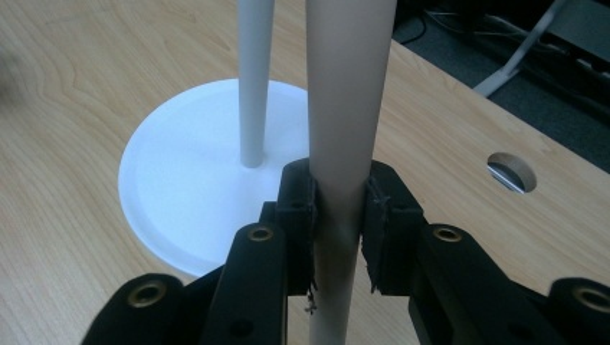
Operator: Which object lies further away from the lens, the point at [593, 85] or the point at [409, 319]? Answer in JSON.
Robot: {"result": "point at [593, 85]"}
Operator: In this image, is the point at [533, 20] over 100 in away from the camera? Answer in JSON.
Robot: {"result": false}
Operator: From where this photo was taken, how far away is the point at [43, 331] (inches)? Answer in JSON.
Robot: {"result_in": 7.4}
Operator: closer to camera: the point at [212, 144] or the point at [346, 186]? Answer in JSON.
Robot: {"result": "point at [346, 186]"}
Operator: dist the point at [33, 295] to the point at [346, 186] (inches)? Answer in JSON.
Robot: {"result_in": 9.0}
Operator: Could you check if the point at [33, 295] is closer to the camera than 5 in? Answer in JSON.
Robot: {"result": false}
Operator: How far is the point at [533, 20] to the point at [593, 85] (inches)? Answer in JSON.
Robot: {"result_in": 17.9}
